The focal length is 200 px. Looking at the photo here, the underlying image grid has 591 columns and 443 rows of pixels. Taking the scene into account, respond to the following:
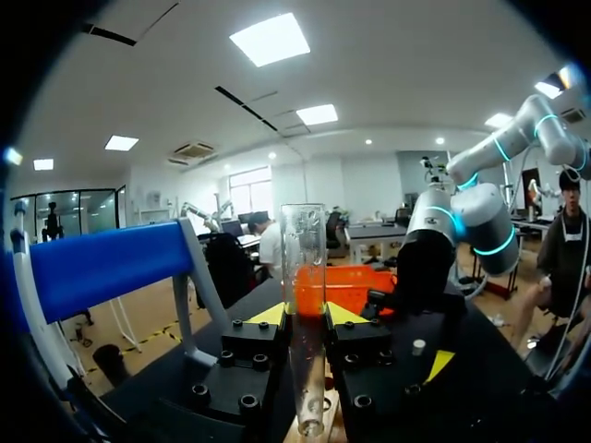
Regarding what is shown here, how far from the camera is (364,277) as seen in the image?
1.813 ft

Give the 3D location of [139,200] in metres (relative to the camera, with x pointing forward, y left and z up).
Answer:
(3.213, 3.718, 0.689)

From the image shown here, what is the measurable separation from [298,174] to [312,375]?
5494 millimetres

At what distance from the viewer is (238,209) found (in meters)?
5.858

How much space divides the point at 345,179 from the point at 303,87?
3269 mm

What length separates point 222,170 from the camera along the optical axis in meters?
5.127

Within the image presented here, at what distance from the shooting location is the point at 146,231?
0.175 meters

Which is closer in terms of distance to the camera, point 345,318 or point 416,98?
point 345,318

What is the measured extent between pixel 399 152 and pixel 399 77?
130.47 inches

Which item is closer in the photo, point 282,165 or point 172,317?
point 172,317

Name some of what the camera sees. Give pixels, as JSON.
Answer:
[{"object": "clear glass test tube", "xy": [304, 313]}]

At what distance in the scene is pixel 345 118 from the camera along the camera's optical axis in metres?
3.014

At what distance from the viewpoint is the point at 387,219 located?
4.450 metres

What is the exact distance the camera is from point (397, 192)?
4.776 meters

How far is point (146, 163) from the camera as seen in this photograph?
326.4cm

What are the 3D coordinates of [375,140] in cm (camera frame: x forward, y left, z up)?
(391.7, -159.3, 205.6)

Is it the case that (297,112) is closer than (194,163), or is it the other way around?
(297,112)

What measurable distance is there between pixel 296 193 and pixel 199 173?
2922 millimetres
